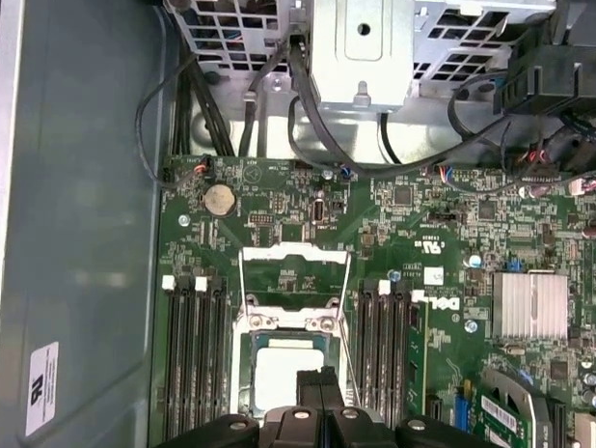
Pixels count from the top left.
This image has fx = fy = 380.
what depth is the spot at pixel (485, 37) at
8.5 inches
I'm wondering how far the spot at pixel (58, 248) is from the spot at pixel (485, 37).
9.4 inches
Now determine: the spot at pixel (366, 321) or the spot at pixel (81, 429), which is farther from the camera?
the spot at pixel (366, 321)
Along the viewing direction, how far away is the spot at pixel (58, 248)?
5.8 inches
